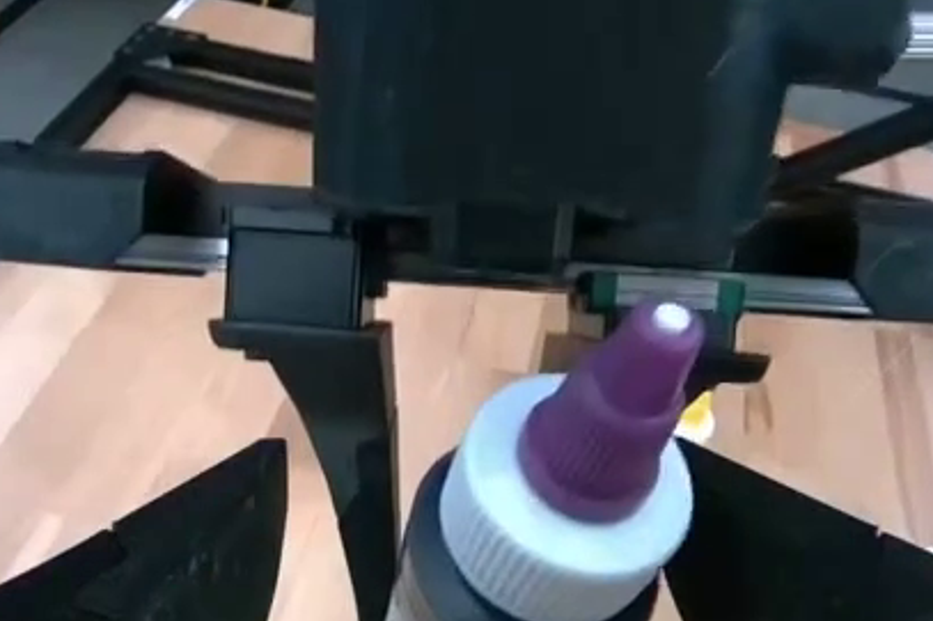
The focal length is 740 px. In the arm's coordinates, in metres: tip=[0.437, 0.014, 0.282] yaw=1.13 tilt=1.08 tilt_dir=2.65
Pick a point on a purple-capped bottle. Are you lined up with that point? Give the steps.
Purple-capped bottle: at (551, 509)
Going straight down, the gripper lands at: (476, 473)
Offset right in the image ≈ 0.004 m
Offset up in the image ≈ -0.018 m
Image right, in the arm's axes = (cos(yaw), sin(yaw)) = (cos(1.13), sin(1.13)) = (0.427, 0.904)
Image up, in the arm's axes = (-sin(yaw), cos(yaw)) = (-0.904, 0.427)
Move = offset right * image right + offset up * image up = 0.004 * (0.427, 0.904) + (-0.018) * (-0.904, 0.427) = (0.018, -0.004) m
Target = tip + move = (0.437, 0.014) + (0.018, -0.004) = (0.455, 0.010) m
Distance to move = sqrt(0.018^2 + (-0.004)^2) = 0.018 m
Lined up (within 0.02 m)? 0.018 < 0.02, so yes
